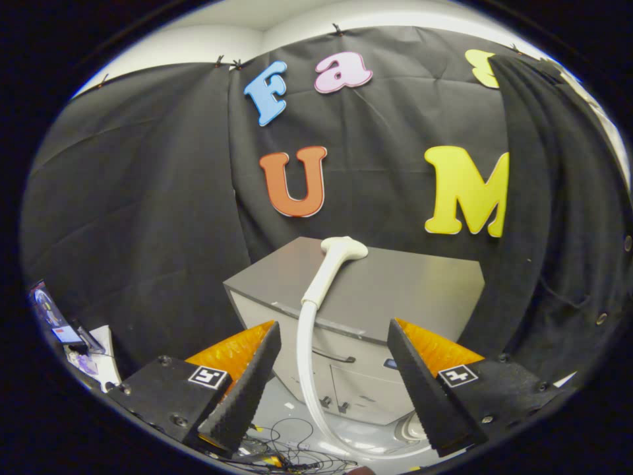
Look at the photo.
grey cabinet visible	YES
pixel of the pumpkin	not in view
direct distance point (491,282)–point (453,131) (metres)	0.526
camera range to point (254,313) (metres)	0.382
